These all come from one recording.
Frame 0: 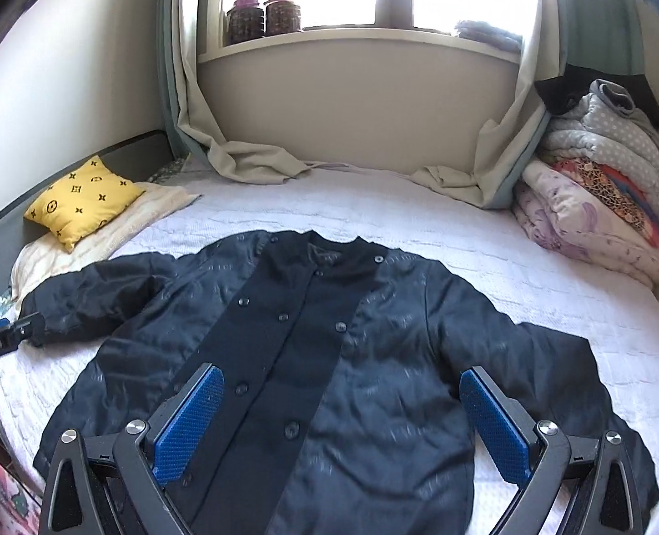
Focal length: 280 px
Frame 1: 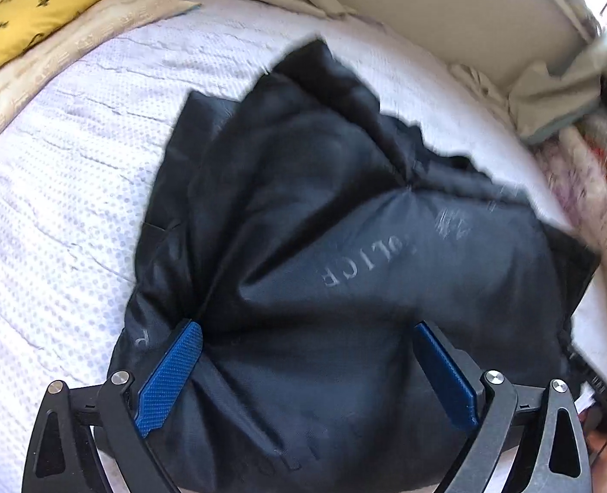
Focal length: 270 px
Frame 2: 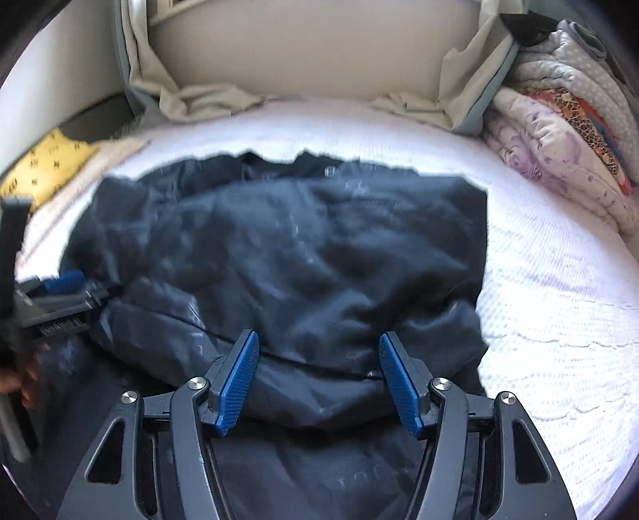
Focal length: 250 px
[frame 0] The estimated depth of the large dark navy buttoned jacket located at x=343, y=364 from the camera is 313 millimetres.
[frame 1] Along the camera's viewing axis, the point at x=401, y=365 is 108 millimetres out.
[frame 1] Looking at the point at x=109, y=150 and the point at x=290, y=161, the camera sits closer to the point at x=290, y=161.
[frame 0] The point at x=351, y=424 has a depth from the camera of 239 millimetres.
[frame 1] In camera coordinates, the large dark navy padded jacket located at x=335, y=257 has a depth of 113 millimetres.
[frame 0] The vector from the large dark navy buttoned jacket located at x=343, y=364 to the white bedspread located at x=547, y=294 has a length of 407 millimetres.
